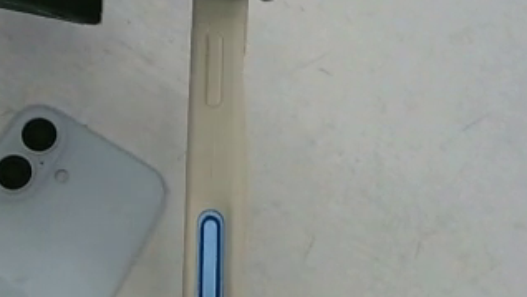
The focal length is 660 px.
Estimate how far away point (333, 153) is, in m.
0.277
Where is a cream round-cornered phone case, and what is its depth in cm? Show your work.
Location: (214, 198)
Opposite edges: (184, 228), (243, 230)
Apparent size = √((243 − 184)² + (230 − 228)²) = 59 px
Physical size ≈ 1.1 cm
Depth = focal length × physical size / apparent size = 660 × 1.1 / 59 = 12.3 cm
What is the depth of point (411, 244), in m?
0.279
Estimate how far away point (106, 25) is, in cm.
26.4
